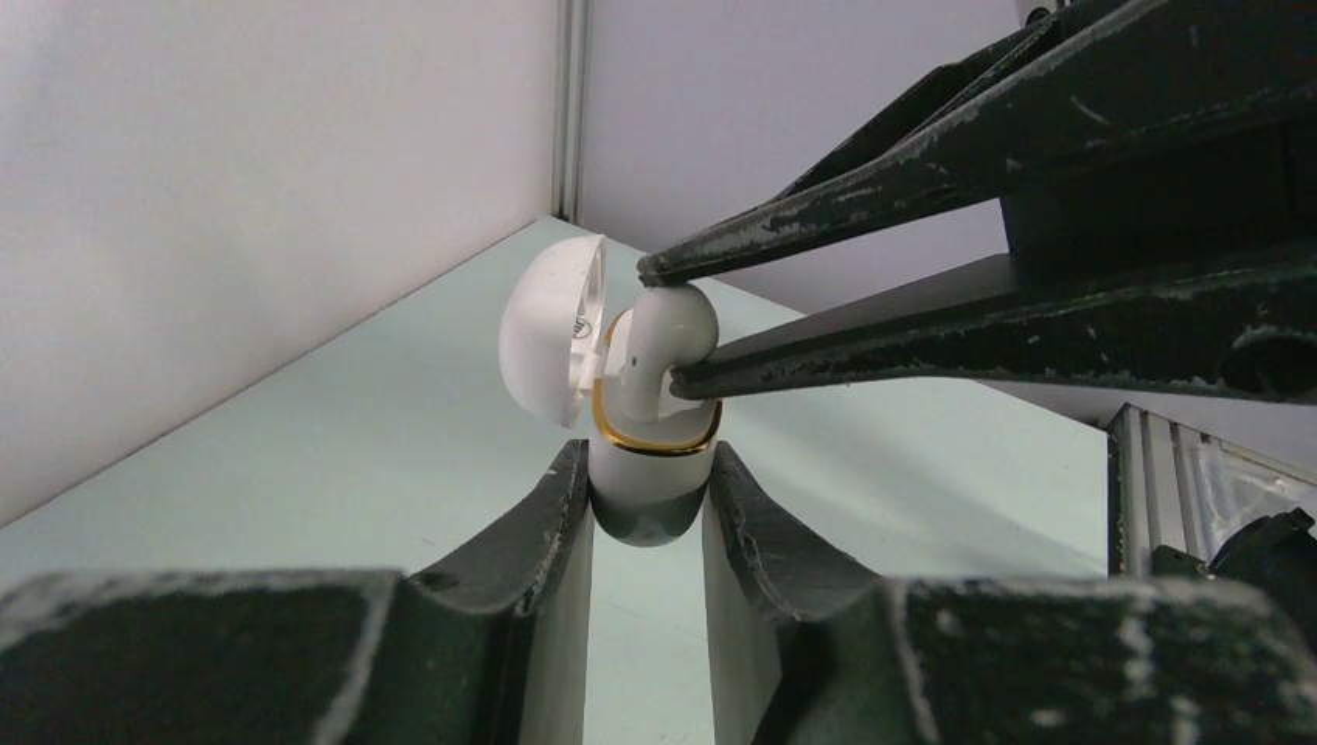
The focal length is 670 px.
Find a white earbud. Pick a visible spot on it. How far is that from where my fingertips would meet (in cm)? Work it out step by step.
Where the fingertips would meet: pixel (656, 459), depth ~ 14.9 cm
White earbud: pixel (674, 318), depth ~ 10.9 cm
Forward = object depth - fingertip depth = 10.9 - 14.9 = -4.0 cm
Right of the fingertips ~ 0.3 cm
Down from the fingertips ~ -2.8 cm
Total distance = sqrt(forward**2 + right**2 + down**2) = sqrt((-4.0)**2 + 0.3**2 + (-2.8)**2) = 4.9 cm
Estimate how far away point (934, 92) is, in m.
0.131
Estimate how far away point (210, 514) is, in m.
0.479
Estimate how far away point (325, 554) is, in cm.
46.6
